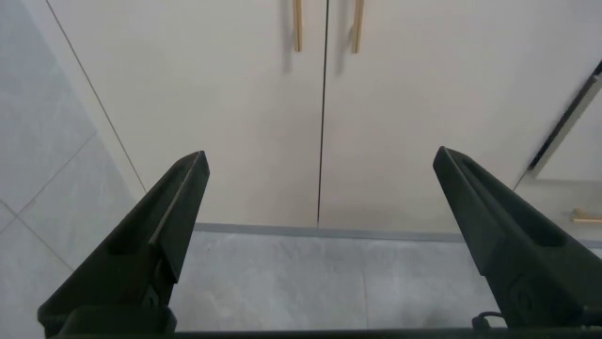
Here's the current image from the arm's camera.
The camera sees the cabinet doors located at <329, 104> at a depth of 51.6 centimetres.
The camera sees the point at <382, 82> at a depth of 48.2 centimetres.
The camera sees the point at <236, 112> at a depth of 54.0 centimetres.
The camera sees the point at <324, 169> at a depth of 61.9 centimetres.
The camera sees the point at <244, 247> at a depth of 84.5 centimetres.
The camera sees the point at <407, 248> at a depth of 82.6 centimetres.
